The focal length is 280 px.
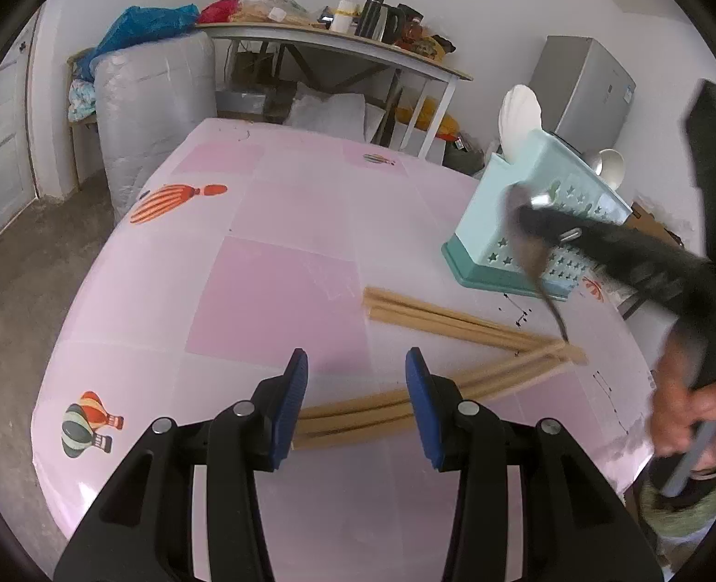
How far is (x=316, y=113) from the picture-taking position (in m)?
1.24

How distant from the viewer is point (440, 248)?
0.879ft

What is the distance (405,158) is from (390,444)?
459 millimetres

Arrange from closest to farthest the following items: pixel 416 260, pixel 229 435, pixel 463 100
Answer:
1. pixel 229 435
2. pixel 416 260
3. pixel 463 100

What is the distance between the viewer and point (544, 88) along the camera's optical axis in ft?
4.57

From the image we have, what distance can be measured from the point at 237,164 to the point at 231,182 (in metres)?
0.04

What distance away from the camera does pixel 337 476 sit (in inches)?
4.16

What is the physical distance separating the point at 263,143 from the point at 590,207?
0.39 metres

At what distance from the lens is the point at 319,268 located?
0.20m

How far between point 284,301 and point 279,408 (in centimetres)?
9.5

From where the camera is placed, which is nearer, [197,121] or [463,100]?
[197,121]

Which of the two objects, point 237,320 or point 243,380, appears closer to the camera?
point 243,380

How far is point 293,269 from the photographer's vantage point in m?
0.19

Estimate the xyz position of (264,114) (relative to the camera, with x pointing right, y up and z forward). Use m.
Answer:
(-0.431, 0.804, 1.069)

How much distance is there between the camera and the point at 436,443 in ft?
0.23

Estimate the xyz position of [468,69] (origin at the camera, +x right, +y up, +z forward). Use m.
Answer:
(0.872, 1.734, 1.603)

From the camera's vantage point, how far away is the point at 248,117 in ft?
3.43

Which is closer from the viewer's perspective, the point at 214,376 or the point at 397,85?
the point at 214,376

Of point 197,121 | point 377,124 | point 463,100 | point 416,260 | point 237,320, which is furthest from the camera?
point 463,100

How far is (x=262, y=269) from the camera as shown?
17.9 centimetres

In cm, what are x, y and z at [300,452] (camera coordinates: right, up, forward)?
(-2.5, -7.1, 10.9)

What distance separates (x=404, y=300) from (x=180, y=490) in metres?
0.17

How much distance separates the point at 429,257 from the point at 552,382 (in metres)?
0.16
